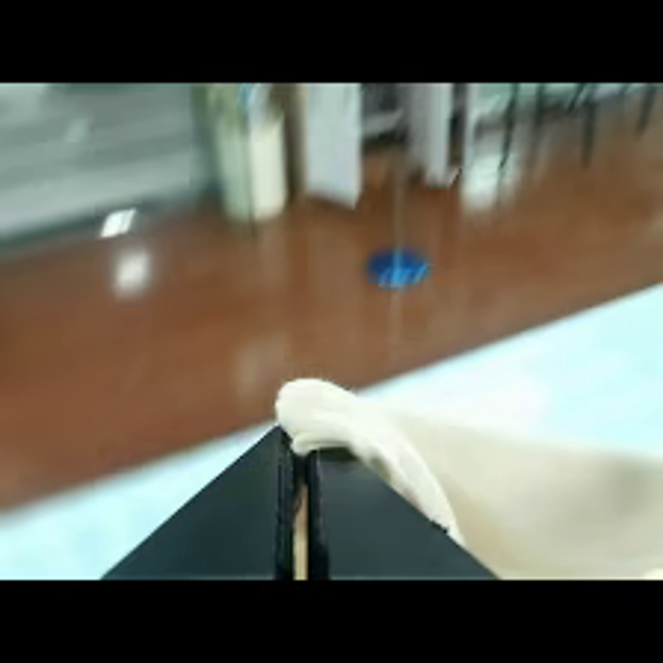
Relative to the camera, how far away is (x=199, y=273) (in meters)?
1.33

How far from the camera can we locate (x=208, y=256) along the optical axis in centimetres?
138.1

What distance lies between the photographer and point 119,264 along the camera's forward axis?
4.471 ft

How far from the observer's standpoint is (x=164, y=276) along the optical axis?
1325 mm

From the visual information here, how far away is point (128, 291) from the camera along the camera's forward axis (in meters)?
1.29
